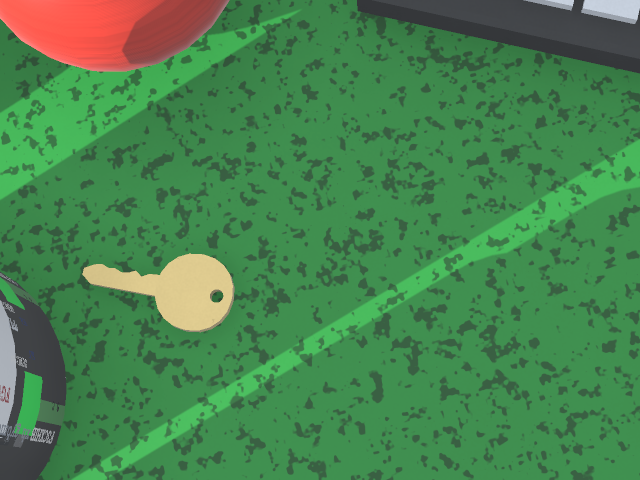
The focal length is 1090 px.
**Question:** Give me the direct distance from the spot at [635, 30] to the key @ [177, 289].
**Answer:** 15.5 cm

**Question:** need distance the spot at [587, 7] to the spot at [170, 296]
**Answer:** 15.0 cm

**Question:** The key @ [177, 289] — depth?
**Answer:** 32.1 cm

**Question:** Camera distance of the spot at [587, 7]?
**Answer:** 31.9 cm

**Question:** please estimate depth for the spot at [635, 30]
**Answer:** 32.0 cm

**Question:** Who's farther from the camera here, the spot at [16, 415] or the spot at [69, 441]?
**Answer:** The spot at [69, 441]

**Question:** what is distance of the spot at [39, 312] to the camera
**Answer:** 31.3 cm

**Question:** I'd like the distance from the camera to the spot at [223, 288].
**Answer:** 32.1 cm

